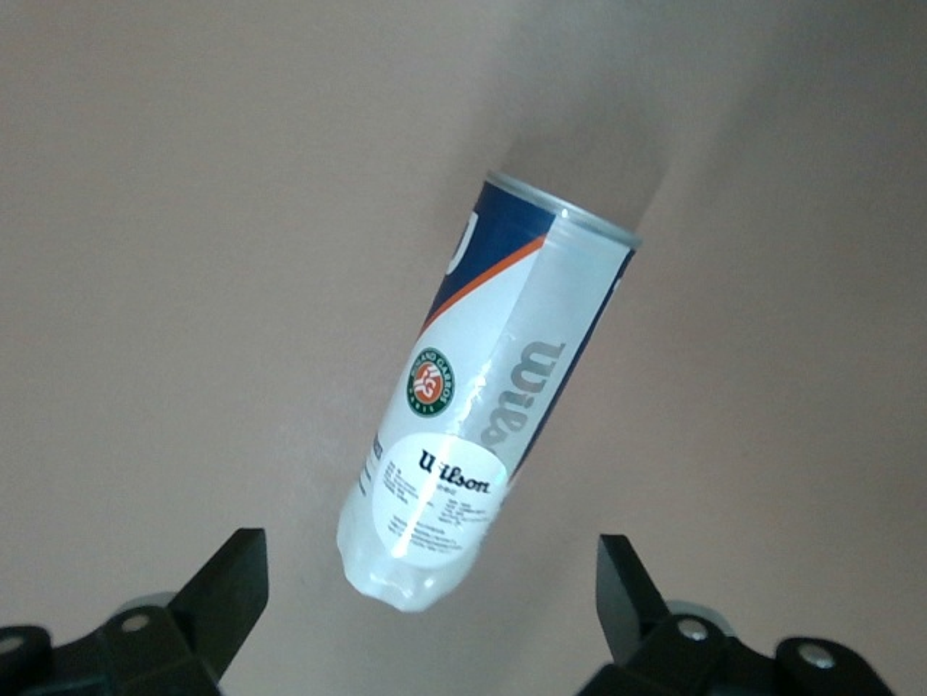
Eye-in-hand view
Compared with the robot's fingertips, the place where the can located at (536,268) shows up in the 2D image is higher.
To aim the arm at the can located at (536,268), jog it 0.04 meters right and 0.09 meters up.
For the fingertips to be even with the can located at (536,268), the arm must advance 0.06 meters.
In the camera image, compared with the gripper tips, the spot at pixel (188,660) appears lower.
